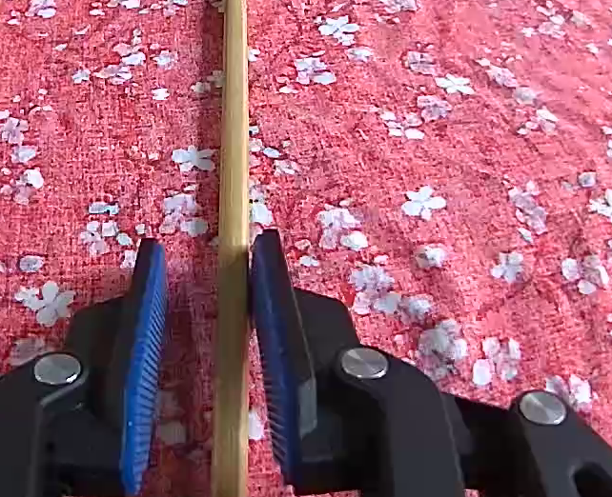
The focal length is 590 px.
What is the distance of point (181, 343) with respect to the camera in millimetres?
124

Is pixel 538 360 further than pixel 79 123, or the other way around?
pixel 79 123

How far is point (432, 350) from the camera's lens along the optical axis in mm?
127

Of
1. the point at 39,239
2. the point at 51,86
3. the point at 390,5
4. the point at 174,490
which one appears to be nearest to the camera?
the point at 174,490

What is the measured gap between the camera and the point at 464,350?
0.127 metres

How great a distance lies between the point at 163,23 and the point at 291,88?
48mm

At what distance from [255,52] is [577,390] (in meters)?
0.127

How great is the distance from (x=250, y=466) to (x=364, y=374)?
4.4 centimetres

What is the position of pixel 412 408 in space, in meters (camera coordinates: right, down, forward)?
(0.015, 0.022, 0.079)

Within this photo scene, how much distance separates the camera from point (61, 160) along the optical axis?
142 millimetres

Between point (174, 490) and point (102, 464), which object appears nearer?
point (102, 464)

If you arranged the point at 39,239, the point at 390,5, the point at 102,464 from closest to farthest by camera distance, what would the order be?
1. the point at 102,464
2. the point at 39,239
3. the point at 390,5

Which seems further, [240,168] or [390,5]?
[390,5]

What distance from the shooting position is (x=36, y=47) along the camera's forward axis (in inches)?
6.32

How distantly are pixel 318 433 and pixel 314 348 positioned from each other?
1.6 cm

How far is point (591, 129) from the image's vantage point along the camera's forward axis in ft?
0.520

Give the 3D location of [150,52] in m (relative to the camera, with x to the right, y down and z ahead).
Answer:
(-0.046, -0.057, 0.162)

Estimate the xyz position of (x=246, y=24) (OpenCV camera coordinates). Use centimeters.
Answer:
(-1.7, -6.8, 16.9)

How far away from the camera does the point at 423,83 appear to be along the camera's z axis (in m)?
0.164

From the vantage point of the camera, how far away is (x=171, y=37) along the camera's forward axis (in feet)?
0.545

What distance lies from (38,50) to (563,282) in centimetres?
16.4

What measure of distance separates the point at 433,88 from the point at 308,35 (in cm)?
4.1

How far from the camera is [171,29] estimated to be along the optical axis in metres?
0.168
